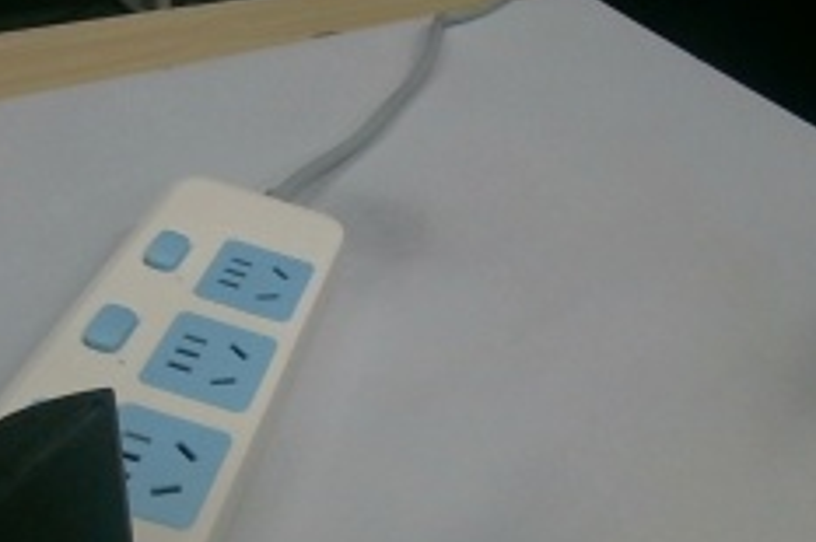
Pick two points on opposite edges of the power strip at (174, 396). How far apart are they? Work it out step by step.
Physical size ≈ 7.0 cm
Edges: (44, 343), (258, 430)
Size in the image = √((258 − 44)² + (430 − 343)²) = 231 px
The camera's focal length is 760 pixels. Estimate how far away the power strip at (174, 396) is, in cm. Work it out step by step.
Depth = focal length × physical size / size in the image = 760 × 7.0 / 231 = 23.0 cm
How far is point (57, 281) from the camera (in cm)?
28.7
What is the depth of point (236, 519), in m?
0.241
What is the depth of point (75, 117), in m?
0.355
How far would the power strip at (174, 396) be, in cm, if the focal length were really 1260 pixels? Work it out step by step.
Depth = focal length × physical size / size in the image = 1260 × 7.0 / 231 = 38.2 cm
